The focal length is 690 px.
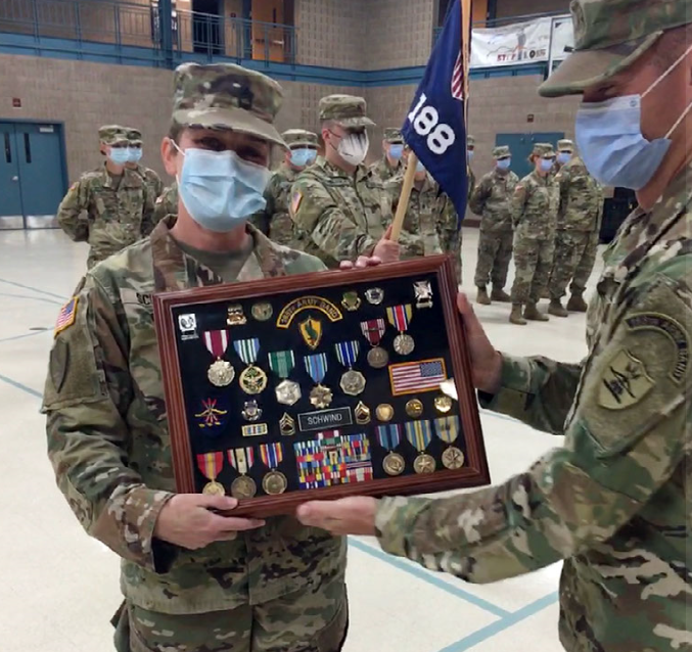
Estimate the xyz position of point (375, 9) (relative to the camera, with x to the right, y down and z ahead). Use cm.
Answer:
(79, -841, 1820)

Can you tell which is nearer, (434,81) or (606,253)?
(606,253)

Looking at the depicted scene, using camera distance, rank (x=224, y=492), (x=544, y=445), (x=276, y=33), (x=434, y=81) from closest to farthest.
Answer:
1. (x=224, y=492)
2. (x=434, y=81)
3. (x=544, y=445)
4. (x=276, y=33)

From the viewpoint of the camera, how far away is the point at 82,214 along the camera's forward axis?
575cm

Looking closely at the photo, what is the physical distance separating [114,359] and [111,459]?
198mm

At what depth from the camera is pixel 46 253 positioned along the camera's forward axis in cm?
1145

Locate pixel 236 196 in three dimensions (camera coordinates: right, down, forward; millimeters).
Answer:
(-233, -276, 1462)

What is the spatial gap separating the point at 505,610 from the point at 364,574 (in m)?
0.58

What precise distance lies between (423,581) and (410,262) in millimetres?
1924

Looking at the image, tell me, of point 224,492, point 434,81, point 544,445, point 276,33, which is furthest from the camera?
point 276,33

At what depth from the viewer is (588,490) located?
0.98 m

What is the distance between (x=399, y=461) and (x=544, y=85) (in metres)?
0.69

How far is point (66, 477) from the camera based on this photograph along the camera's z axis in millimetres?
1284

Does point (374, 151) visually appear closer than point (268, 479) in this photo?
No

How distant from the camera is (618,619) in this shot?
1.11 metres

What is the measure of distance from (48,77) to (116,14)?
209 cm

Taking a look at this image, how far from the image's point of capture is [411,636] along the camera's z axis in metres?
2.46

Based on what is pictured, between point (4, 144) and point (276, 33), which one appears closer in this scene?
point (4, 144)

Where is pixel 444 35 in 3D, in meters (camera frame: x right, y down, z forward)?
(0.34, -1.02, 2.40)

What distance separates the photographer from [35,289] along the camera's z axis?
8.44 metres

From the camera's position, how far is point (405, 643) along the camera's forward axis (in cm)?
243

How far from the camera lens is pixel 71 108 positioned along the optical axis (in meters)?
15.0

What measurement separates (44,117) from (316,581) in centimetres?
1555
